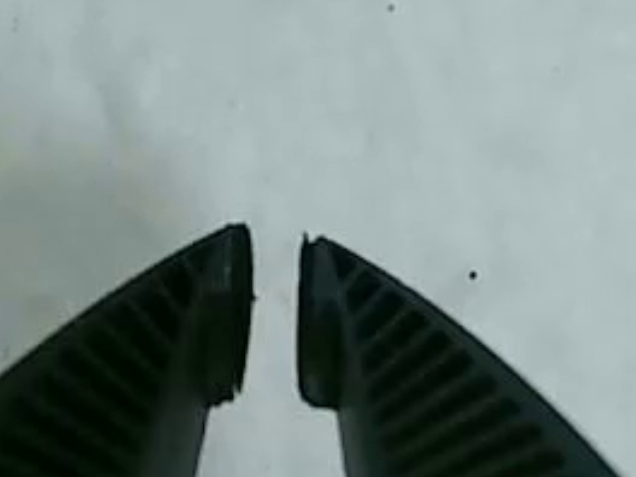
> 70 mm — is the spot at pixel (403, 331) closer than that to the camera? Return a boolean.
False
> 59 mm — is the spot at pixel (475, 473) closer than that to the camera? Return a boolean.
False
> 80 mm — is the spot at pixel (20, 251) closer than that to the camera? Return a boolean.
False
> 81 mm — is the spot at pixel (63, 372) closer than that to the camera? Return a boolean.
False
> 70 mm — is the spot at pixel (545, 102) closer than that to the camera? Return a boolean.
False
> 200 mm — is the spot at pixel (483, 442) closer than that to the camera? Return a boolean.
True
